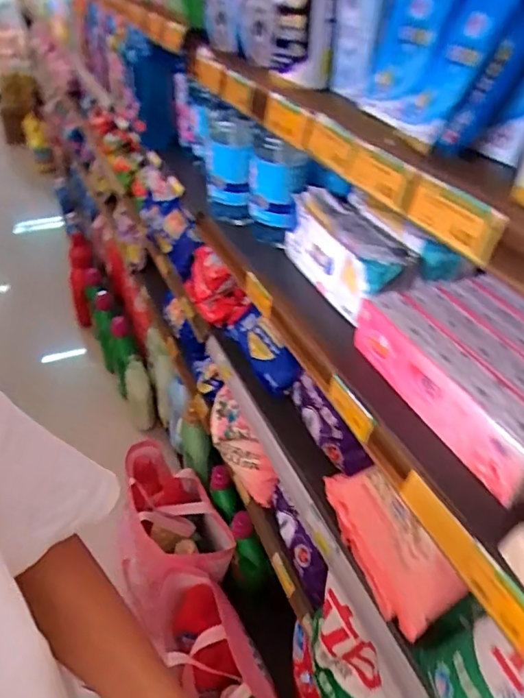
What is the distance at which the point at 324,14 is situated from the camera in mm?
537

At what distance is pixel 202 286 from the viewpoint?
3.697ft

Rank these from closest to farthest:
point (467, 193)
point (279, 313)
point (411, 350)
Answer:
point (467, 193)
point (411, 350)
point (279, 313)

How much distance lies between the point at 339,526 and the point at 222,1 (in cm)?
72.9

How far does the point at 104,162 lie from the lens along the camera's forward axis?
68.91 inches

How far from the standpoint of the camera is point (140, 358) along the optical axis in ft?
5.837

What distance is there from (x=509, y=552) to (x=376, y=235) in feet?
1.401

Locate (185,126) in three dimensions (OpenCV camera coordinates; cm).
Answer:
(-15.6, -45.5, 108.2)

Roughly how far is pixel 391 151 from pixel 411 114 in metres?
0.037

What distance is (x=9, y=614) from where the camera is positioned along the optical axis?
30.0 centimetres

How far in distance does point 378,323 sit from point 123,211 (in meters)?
1.303

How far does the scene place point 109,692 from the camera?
0.404 metres

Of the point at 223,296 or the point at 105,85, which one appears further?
the point at 105,85

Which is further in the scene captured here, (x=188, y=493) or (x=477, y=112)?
(x=188, y=493)

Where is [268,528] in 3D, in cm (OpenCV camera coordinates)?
(1.4, 38.2, 112.3)

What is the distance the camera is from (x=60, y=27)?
80.63 inches

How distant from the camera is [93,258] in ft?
7.425

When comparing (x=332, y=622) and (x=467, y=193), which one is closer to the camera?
(x=467, y=193)

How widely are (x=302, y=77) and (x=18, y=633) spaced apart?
1.839 ft

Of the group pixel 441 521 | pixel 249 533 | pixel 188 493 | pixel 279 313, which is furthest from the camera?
pixel 188 493

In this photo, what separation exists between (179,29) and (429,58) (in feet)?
1.491

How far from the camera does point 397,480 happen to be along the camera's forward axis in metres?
0.557

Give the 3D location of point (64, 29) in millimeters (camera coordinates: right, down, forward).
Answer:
(-734, -1192, 1973)
